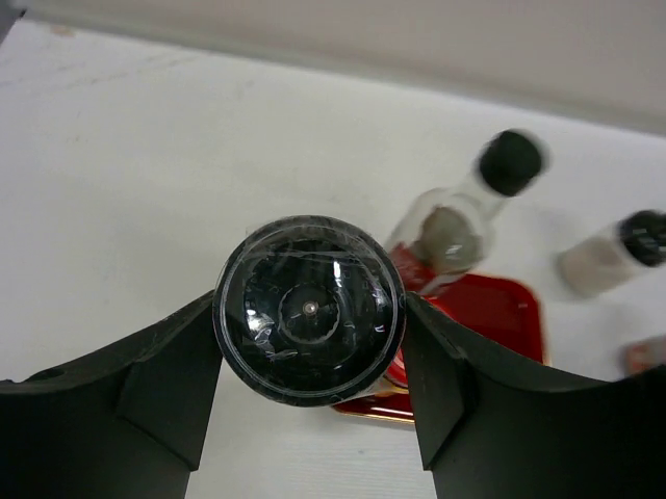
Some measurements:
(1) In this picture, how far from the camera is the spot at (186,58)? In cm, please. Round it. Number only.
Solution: 54
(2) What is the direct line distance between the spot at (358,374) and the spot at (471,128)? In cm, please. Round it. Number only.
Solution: 54
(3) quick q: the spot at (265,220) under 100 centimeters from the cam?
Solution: yes
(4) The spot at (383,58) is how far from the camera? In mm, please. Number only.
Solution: 593
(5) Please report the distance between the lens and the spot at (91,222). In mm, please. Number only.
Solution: 415
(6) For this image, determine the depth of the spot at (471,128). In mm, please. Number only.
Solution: 580
